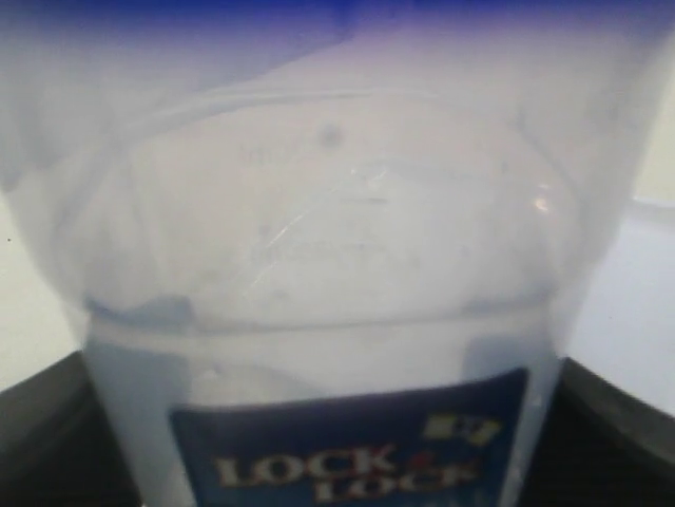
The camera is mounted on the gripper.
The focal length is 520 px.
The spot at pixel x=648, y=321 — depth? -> 22.2 cm.
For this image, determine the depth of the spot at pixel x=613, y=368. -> 20.4 cm.
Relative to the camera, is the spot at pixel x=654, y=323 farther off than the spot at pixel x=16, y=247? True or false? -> False.
